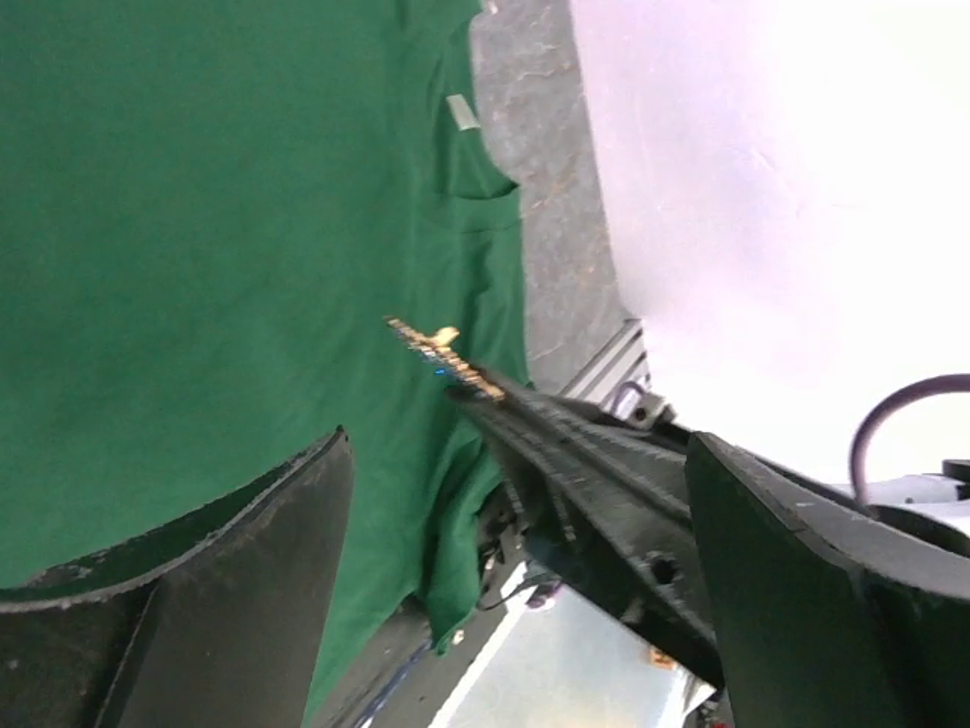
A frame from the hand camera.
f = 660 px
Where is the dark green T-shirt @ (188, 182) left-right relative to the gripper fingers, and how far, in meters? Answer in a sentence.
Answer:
Relative to the jaws, the side-to-side position of the dark green T-shirt @ (188, 182) is 0.150 m left.
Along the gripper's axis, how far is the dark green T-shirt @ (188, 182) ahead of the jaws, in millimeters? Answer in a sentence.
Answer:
For the fingertips to be even with the dark green T-shirt @ (188, 182), the arm must advance 172 mm.
